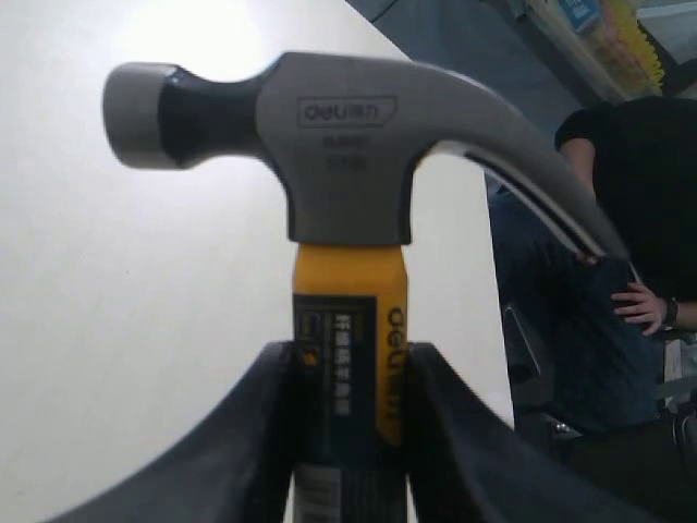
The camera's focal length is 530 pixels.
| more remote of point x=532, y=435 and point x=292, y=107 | point x=532, y=435 |
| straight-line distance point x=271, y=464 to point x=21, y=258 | 8.2 inches |
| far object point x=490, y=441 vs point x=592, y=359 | point x=592, y=359 |
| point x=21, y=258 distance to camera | 9.5 inches |
